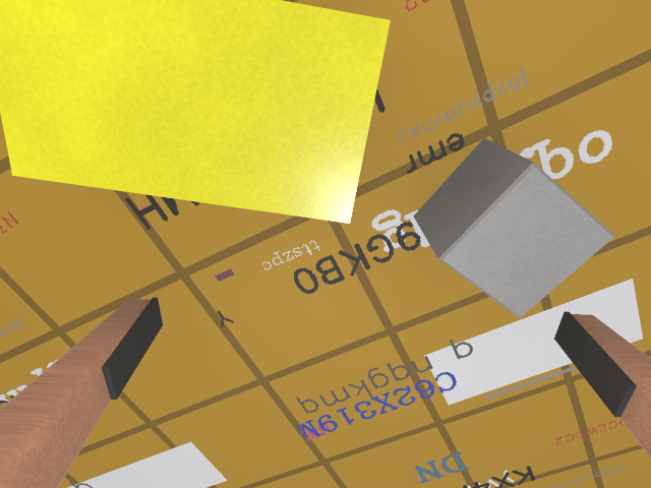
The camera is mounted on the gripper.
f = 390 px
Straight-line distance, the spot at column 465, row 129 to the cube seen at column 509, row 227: 3.0 centimeters.
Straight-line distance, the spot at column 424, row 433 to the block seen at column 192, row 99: 13.2 centimeters.
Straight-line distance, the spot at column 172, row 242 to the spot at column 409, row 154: 6.8 centimeters.
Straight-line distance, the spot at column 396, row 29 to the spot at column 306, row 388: 10.8 centimeters.
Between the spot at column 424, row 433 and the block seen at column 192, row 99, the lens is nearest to the block seen at column 192, row 99.
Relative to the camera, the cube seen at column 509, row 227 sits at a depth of 7.8 centimeters.
